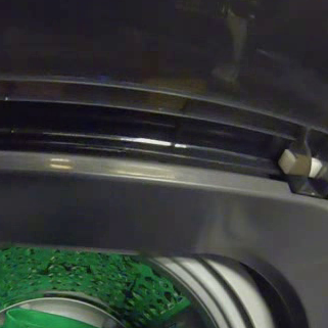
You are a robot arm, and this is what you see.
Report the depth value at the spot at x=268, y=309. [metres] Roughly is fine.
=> 0.20 m
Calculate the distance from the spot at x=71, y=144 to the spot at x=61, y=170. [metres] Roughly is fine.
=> 0.03 m
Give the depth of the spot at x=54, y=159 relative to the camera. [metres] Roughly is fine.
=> 0.12 m
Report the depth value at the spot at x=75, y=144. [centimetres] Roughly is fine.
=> 15 cm
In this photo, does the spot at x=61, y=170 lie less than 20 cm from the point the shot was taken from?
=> yep
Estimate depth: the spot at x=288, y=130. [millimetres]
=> 170 mm
